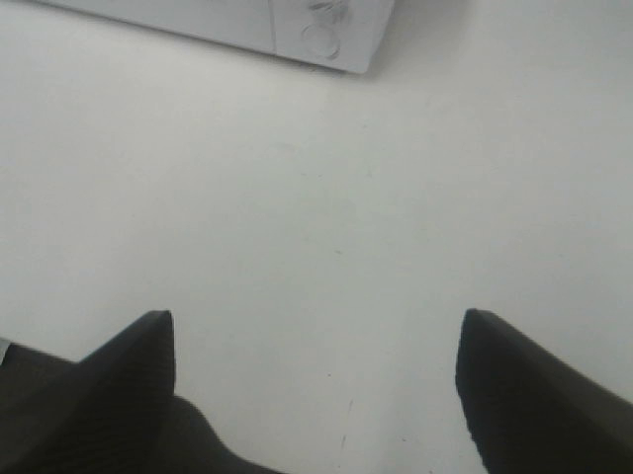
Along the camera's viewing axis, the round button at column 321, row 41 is 45 centimetres out.
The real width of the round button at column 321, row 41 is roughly 4 centimetres.
